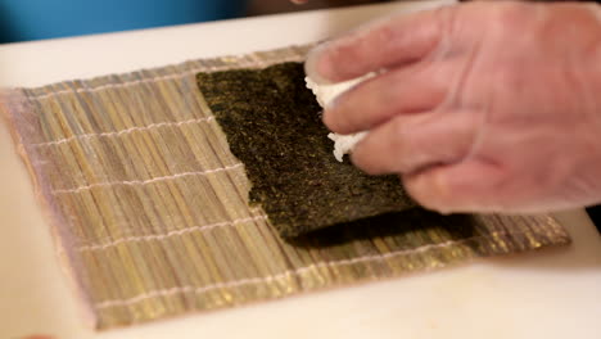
Does the spot at pixel (566, 144) or the nori sheet at (292, 150) sit farther from the camera?
Answer:
nori sheet at (292, 150)
How far away does the spot at pixel (102, 66) sit from the point where this was shot? Report lengths in cm.
Answer:
59.9
How far apart, point to point, are the spot at pixel (378, 78) and the nori sheet at (292, 150)? Report lengths in cm.
Answer:
7.8
